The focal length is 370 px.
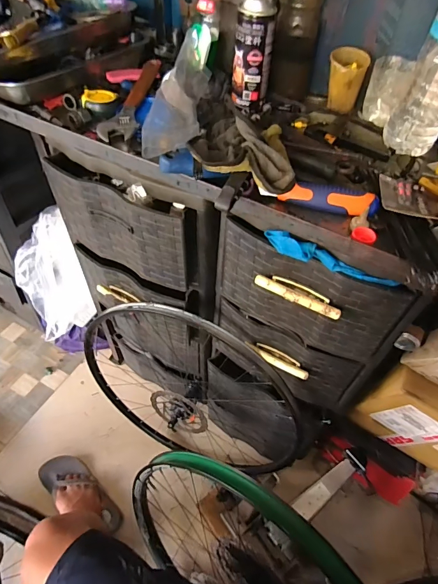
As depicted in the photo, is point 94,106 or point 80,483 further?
point 80,483

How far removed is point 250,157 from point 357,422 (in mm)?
711

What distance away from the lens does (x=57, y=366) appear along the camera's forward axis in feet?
4.290

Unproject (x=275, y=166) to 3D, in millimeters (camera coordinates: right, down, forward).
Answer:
(77, -166, 491)

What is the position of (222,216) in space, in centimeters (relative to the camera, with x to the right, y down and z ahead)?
(0.7, -12.3, 60.1)

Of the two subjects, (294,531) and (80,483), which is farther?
(80,483)

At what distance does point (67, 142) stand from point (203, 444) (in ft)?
2.743

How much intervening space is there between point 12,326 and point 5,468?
51.2 centimetres

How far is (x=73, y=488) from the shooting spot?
3.329 feet

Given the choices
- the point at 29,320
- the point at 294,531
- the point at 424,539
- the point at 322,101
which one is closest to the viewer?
the point at 294,531

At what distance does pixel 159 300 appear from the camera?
2.489 feet

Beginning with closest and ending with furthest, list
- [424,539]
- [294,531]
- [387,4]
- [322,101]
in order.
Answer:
[294,531]
[387,4]
[322,101]
[424,539]

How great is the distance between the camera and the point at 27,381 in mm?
1256

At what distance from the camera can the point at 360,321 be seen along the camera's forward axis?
0.561 m

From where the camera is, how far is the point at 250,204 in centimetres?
50.5

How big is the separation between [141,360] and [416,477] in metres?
0.846

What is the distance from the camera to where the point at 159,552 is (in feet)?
2.907

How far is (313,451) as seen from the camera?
1098mm

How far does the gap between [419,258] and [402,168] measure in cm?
24.4

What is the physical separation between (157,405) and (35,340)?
69.2 centimetres

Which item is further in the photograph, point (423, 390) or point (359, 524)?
point (359, 524)

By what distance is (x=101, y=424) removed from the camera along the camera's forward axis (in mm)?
1158

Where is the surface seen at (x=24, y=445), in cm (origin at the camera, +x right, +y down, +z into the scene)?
(-59.2, 47.0, 113.1)
